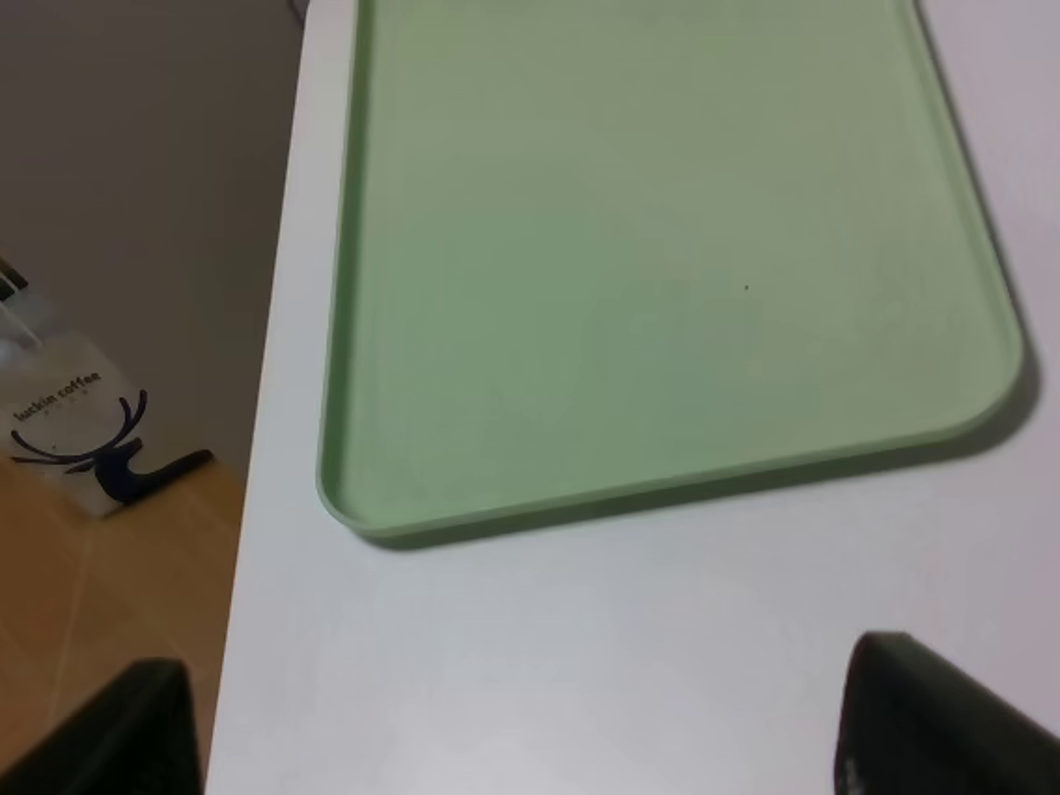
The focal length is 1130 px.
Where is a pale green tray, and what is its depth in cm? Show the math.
Pixel: (663, 243)
Endpoints: (338, 268), (999, 268)
Apparent size = 999 - 338 = 661 px
Physical size ≈ 27.1 cm
Distance = focal length * physical size / apparent size = 1130 * 27.1 / 661 = 46.3 cm
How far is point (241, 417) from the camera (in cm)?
128.9
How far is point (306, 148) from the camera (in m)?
0.585
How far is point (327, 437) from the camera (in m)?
0.462
